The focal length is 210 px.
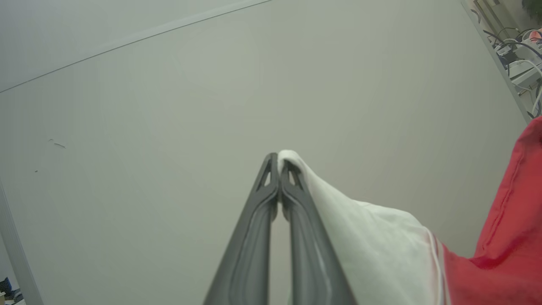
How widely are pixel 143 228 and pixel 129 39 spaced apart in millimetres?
449

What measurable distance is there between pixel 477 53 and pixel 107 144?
99.0 centimetres

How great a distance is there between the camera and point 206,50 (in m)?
0.512

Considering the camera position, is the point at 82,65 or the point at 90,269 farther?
the point at 82,65

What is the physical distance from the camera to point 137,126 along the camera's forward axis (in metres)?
0.464

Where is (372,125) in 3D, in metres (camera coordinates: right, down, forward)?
(0.241, -0.046, 0.485)

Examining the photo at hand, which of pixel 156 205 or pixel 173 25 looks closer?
pixel 156 205

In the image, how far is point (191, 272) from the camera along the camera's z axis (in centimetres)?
41.0

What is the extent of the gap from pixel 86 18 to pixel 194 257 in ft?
1.929

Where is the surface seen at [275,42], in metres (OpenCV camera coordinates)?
(0.013, -0.259, 0.518)

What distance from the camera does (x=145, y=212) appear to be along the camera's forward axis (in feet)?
1.392

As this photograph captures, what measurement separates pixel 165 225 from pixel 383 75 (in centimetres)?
60.9

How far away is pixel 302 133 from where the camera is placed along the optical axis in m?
0.468

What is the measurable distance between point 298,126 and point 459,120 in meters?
0.419

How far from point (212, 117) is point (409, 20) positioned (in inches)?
22.56

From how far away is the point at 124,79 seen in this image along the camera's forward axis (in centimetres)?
48.4

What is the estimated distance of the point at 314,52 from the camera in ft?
1.687

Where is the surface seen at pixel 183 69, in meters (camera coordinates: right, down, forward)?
(-0.214, -0.187, 0.503)

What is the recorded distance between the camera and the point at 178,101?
483 millimetres

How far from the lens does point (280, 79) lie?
497 mm
